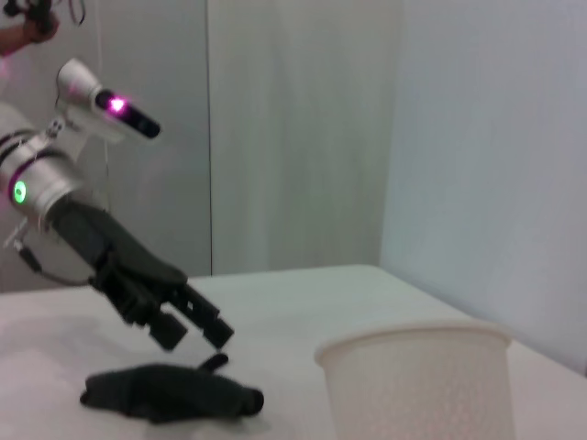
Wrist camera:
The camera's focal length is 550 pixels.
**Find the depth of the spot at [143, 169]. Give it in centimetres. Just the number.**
138.2

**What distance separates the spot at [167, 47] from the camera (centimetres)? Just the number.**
134.1

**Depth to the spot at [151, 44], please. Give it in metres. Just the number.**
1.340

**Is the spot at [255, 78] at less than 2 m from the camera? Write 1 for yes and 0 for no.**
1

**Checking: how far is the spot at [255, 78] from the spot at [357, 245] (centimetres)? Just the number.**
53.3

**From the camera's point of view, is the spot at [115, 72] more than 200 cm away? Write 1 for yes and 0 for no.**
0

